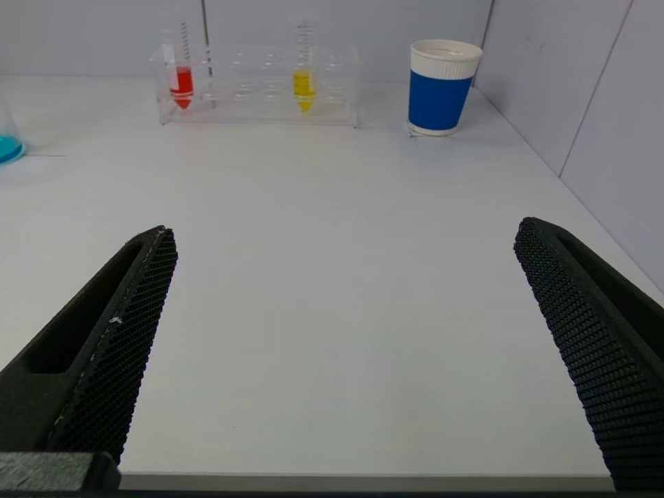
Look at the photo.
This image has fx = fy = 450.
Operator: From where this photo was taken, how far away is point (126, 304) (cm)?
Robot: The camera is 9 cm from point (126, 304).
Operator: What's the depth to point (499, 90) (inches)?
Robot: Close to 24 in.
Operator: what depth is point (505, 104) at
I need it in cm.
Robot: Its depth is about 59 cm.
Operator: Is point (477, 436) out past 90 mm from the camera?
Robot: Yes.
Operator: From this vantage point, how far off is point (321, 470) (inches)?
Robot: It's roughly 8 in from the lens.
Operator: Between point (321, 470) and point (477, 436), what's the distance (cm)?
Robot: Just about 8 cm.
